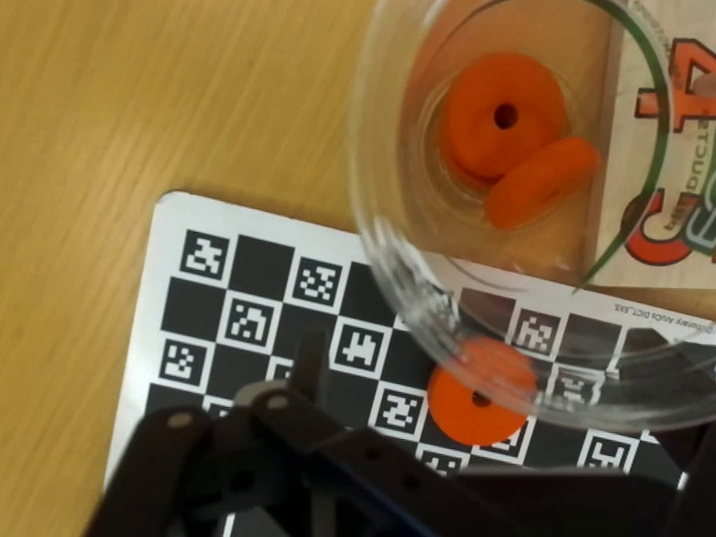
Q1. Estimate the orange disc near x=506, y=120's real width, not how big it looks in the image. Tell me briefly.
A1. Probably around 3.6 centimeters.

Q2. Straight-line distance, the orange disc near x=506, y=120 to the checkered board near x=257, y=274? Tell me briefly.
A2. Close to 9.7 centimeters.

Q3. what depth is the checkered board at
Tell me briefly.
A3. It's about 19.0 centimeters away.

